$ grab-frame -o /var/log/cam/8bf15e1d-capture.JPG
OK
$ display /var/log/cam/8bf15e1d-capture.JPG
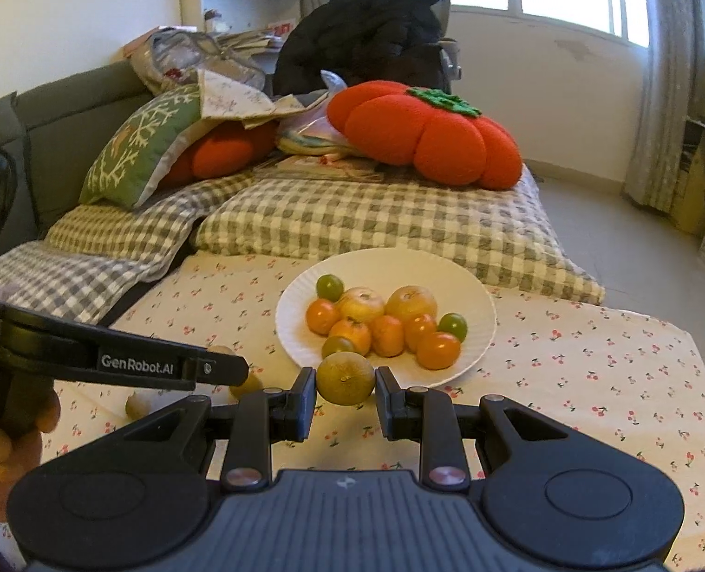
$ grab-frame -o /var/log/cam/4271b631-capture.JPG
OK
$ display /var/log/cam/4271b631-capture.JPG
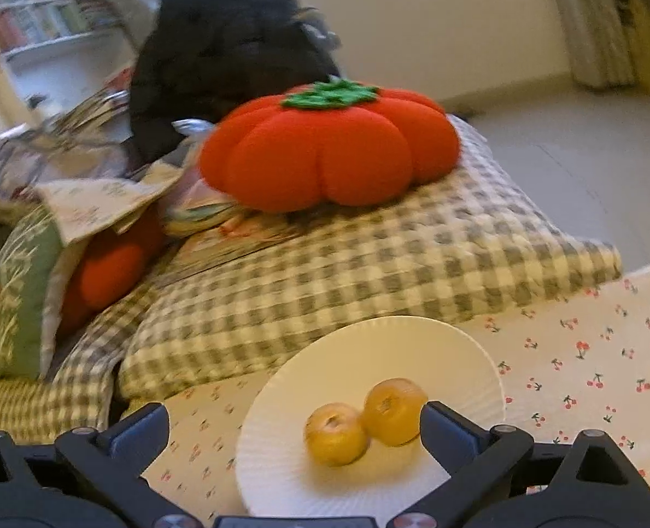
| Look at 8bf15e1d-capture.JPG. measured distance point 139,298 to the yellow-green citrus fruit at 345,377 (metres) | 0.445 |
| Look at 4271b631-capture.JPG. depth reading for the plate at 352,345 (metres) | 0.362 |
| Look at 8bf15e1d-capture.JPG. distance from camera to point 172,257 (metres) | 0.491 |
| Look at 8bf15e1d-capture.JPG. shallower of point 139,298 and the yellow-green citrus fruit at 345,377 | yellow-green citrus fruit at 345,377 |
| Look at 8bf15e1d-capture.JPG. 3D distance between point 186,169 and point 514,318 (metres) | 0.653 |
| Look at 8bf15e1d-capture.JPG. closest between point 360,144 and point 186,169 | point 360,144 |
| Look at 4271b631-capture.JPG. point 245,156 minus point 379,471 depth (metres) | 0.204 |
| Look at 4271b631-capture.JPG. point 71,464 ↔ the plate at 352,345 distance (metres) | 0.310 |
